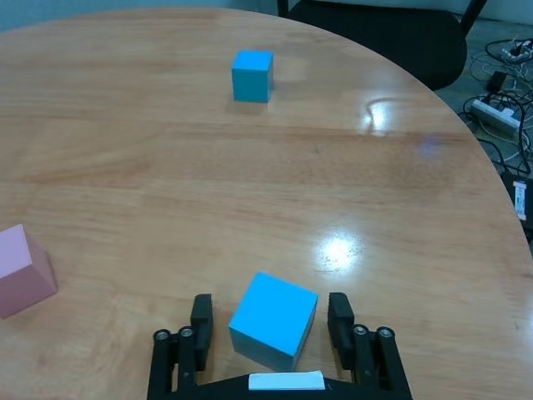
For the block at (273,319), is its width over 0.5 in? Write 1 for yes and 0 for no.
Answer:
1
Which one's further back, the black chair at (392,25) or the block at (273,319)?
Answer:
the black chair
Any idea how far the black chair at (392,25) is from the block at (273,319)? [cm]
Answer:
116.1 cm
